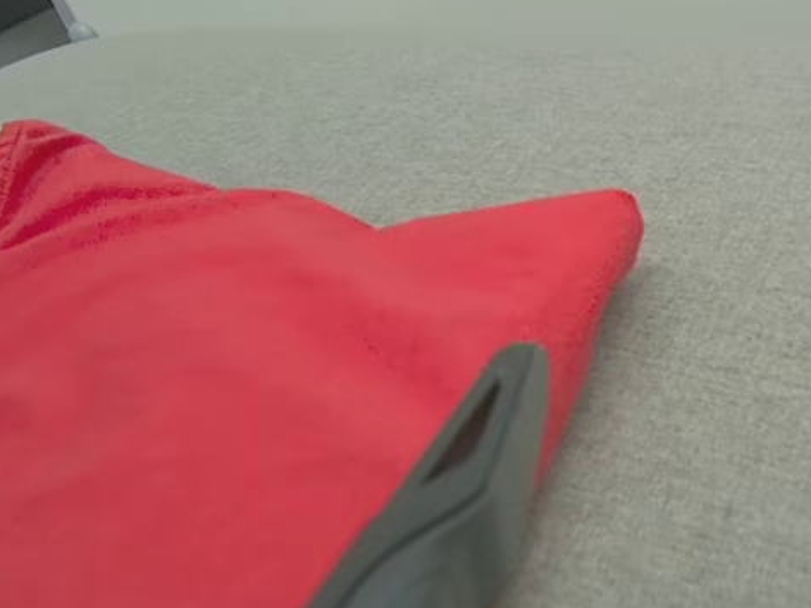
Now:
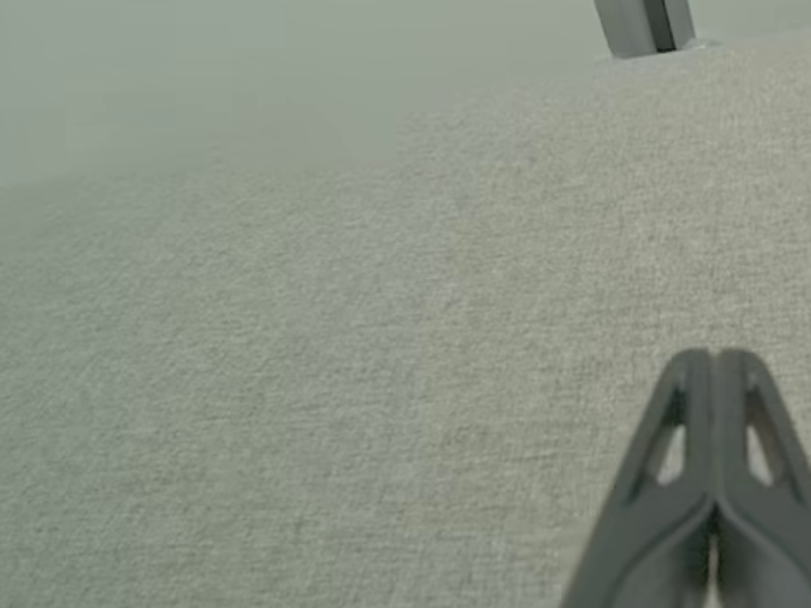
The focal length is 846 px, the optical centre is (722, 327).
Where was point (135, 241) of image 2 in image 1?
[501, 131]
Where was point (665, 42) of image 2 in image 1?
out of view
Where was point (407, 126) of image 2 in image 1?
[789, 83]
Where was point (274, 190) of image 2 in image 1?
[650, 115]
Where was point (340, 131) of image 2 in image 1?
[714, 70]
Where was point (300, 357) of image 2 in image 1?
[706, 315]
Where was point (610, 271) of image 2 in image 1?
out of view
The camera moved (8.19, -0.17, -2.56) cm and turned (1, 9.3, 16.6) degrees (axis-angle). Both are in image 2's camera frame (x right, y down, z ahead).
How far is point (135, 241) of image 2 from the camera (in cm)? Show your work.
Match in image 1: (501, 131)
Lens distortion: too large to triangulate
Depth: about 33.7 cm
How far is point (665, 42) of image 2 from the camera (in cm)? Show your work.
Match in image 1: out of view, so can't triangulate
Depth: about 69.1 cm
